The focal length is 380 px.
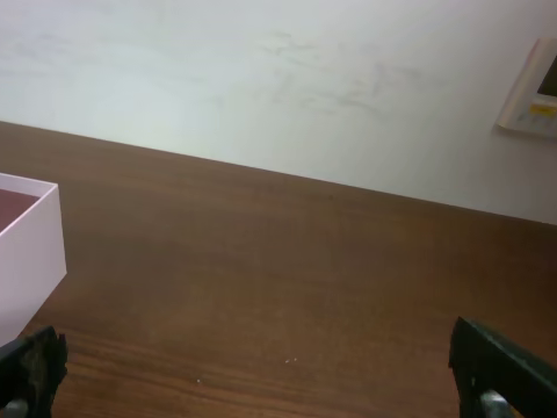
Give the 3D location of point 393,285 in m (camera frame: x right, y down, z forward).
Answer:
(0.127, 0.085, 0.432)

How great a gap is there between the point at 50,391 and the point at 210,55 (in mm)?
542

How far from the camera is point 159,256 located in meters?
0.384

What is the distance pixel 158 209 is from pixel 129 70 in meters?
0.247

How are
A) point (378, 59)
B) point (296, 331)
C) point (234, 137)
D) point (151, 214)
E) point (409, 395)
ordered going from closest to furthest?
point (409, 395)
point (296, 331)
point (151, 214)
point (378, 59)
point (234, 137)

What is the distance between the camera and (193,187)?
53.2 centimetres

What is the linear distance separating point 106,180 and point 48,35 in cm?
24.8

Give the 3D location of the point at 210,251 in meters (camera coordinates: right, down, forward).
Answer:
(-0.075, 0.047, 0.410)

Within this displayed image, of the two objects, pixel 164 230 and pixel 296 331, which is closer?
pixel 296 331

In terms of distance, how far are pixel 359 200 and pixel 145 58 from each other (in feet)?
1.292

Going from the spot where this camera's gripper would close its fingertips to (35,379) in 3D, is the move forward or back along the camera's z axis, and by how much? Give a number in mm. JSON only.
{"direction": "back", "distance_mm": 21}

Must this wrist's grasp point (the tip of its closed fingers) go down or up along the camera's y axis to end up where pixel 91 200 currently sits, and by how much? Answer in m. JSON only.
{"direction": "up", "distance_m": 0.045}

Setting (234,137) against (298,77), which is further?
(234,137)

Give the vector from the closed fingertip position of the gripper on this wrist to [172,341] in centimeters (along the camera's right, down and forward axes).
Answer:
(-7.6, 7.2, 20.1)

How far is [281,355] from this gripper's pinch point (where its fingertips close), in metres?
0.231

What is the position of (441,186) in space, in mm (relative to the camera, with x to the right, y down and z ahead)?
(270, -38, 657)

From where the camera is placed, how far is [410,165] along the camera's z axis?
0.638m

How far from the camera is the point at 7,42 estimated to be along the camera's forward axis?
1.740ft

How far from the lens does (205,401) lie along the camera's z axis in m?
0.259

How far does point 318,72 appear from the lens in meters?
0.565

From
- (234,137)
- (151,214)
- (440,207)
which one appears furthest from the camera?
(440,207)

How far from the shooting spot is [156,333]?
0.298 m

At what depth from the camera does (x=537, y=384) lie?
0.067 m

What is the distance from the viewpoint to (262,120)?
0.598m

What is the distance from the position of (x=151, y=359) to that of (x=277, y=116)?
421 millimetres

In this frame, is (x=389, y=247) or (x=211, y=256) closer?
(x=211, y=256)

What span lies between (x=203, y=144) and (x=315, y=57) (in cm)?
21.9
